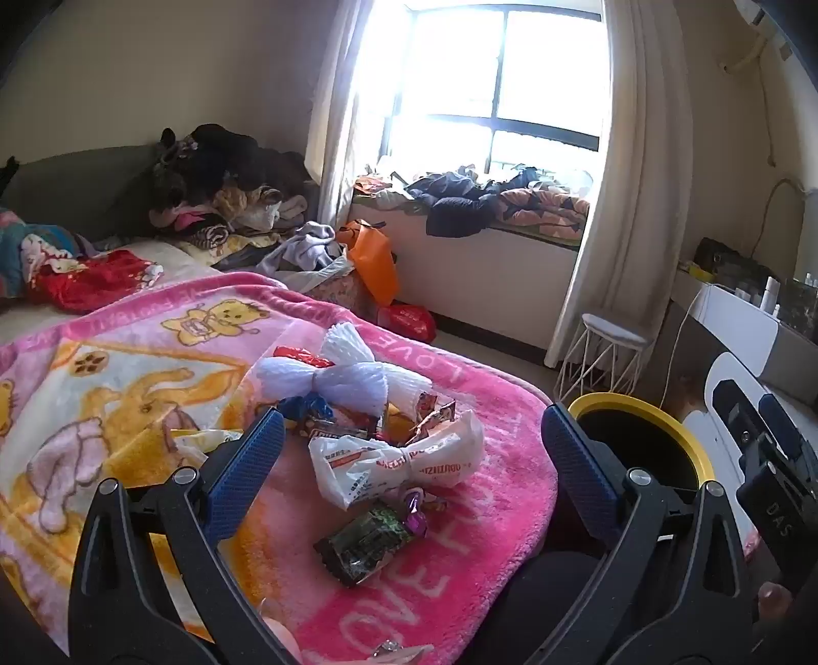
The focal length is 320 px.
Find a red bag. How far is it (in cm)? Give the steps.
Position in the image: (409, 319)
Endpoints: (378, 312), (436, 328)
Apparent size = √((436 - 378)² + (328 - 312)²) = 60 px
True size ≈ 32.5 cm
Distance = focal length · true size / apparent size = 320 · 32.5 / 60 = 173.3 cm
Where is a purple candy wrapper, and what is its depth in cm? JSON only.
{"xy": [416, 513], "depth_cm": 20.8}
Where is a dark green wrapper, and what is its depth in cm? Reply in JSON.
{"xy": [365, 542], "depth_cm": 19.5}
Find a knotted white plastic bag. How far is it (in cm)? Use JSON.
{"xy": [400, 466], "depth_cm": 24.5}
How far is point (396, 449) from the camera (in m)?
0.258
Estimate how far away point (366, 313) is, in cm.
171.8
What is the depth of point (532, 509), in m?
0.263
